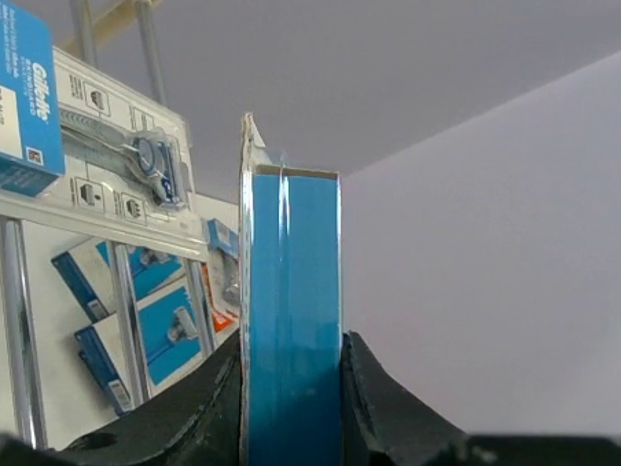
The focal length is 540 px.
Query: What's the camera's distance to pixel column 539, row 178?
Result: 957 mm
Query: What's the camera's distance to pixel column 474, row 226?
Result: 1001 mm
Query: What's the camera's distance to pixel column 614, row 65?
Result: 916 mm
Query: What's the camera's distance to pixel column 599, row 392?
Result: 875 mm
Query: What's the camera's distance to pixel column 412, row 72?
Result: 803 mm
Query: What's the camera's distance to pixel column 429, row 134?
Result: 1032 mm
